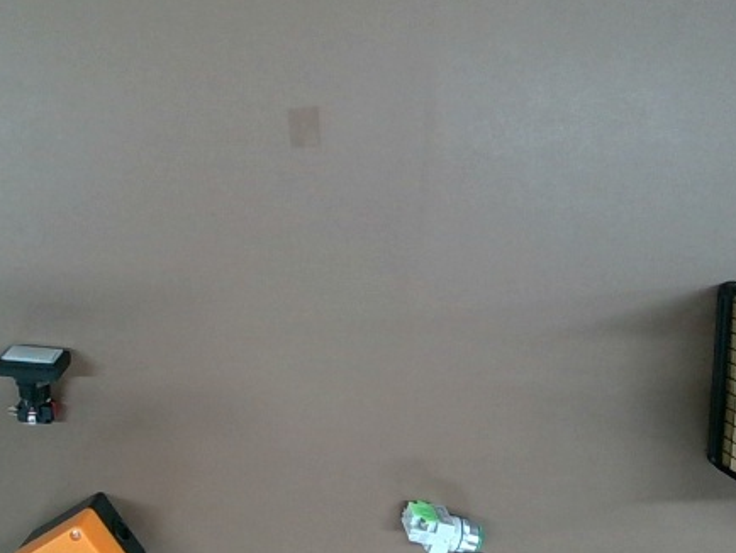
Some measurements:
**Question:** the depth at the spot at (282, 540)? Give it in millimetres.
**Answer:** ~552 millimetres

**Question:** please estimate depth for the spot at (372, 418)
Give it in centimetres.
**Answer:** ~54.9 centimetres

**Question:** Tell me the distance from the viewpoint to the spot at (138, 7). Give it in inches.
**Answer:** ~19.3 inches

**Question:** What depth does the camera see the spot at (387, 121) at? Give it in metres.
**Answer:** ~0.521 metres

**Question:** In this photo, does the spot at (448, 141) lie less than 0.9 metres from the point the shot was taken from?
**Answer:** Yes

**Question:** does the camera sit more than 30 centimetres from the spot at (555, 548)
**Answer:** Yes

